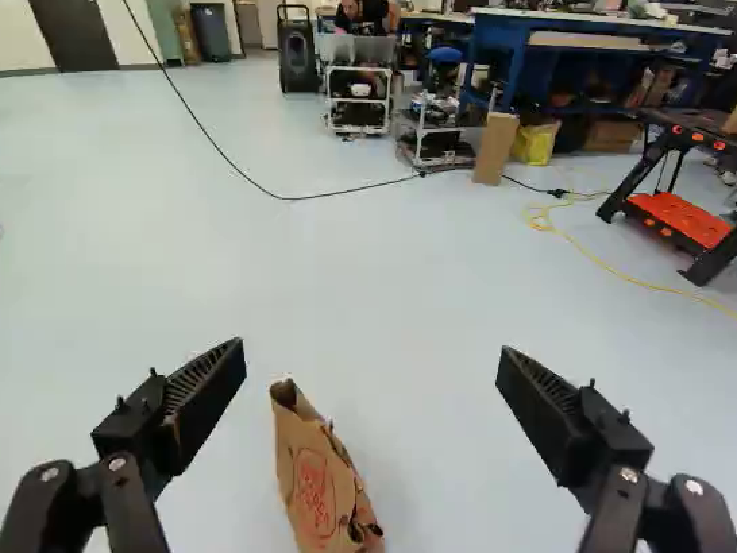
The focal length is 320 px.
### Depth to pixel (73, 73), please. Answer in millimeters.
5682

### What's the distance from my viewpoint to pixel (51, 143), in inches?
115.1

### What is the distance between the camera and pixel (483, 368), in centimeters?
113.5

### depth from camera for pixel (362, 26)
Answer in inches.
102.7

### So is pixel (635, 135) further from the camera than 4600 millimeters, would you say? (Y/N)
N.

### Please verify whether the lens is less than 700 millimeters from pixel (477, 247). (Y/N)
N.

